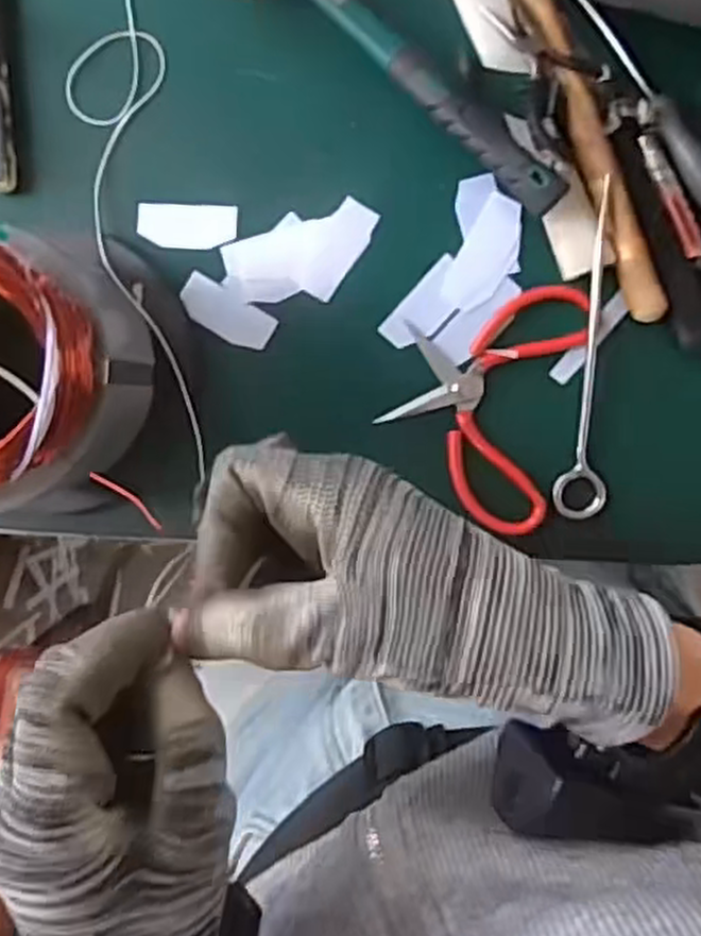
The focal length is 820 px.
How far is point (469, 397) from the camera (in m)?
0.548
